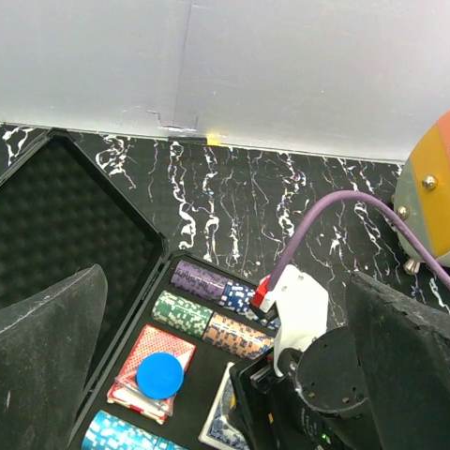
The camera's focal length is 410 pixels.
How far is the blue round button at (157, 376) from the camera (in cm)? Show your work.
True span: about 4.8 cm
Edge pixels: (138, 386), (180, 365)
Apparent span = sqrt((180 - 138)^2 + (386 - 365)^2) = 47 px
Depth = focal length * true span / apparent span = 410 * 4.8 / 47 = 41.9 cm
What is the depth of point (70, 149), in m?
0.47
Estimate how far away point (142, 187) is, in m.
0.67
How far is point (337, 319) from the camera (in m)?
0.61
